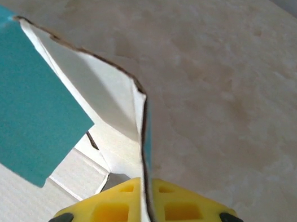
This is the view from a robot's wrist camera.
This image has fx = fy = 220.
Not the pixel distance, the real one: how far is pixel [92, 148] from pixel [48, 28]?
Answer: 16.1 centimetres
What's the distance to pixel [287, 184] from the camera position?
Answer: 25.6 centimetres
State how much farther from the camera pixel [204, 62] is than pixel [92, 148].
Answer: 7.7 centimetres
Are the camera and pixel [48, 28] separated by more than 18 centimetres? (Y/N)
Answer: Y
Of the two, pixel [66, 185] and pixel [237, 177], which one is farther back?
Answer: pixel [237, 177]
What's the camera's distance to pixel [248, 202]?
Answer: 24.0 centimetres
